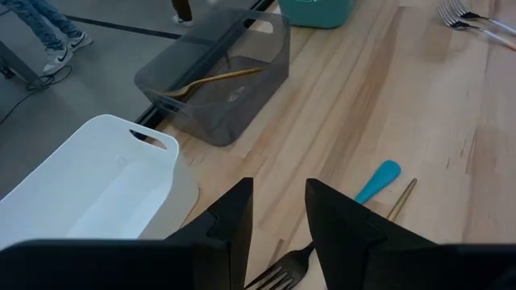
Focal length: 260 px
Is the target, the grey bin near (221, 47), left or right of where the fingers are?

left

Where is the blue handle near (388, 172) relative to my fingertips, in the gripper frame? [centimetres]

12.7 cm to the right; 6.5 cm down; 15.6 cm forward

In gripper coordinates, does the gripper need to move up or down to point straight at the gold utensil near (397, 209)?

down

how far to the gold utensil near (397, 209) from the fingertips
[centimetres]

19.6 cm

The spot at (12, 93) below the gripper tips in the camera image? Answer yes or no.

no

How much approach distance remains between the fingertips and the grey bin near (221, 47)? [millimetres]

388 mm

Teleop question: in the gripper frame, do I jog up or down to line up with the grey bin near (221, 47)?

up

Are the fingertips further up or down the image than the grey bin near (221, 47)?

down

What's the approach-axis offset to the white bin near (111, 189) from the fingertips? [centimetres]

19.1 cm

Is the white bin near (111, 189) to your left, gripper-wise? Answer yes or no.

yes

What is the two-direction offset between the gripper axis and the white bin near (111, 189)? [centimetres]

19.7 cm to the left; 10.6 cm down

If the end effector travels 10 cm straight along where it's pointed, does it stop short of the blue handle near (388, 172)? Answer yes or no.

yes

